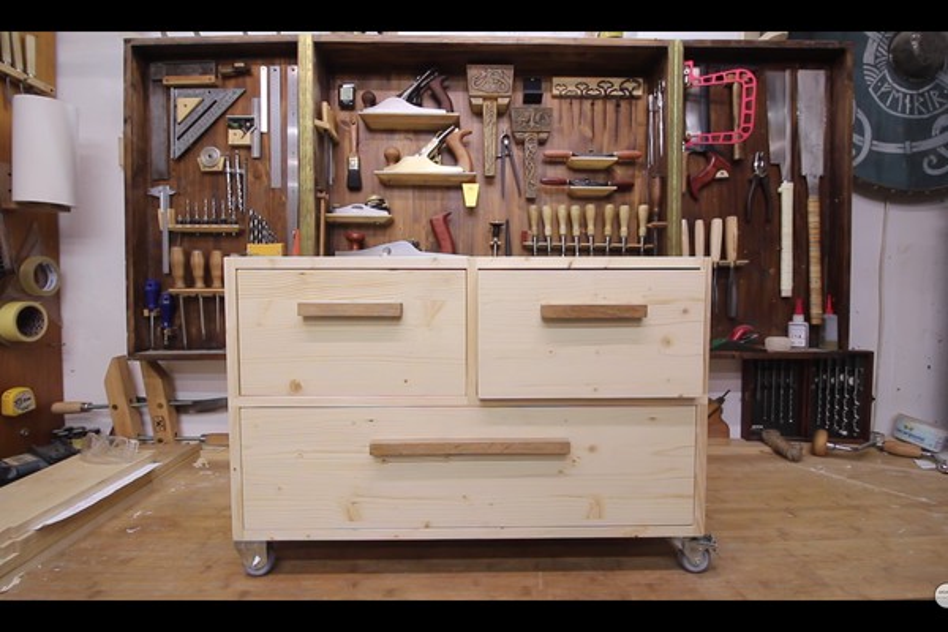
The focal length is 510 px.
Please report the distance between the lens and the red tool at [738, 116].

around 1.25 m

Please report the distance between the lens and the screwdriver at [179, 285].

around 1.24 m

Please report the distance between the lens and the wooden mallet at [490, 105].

around 1.23 m

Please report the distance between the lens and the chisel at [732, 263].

around 1.26 m

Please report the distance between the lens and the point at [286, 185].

around 1.25 m

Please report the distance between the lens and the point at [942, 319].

around 1.33 m

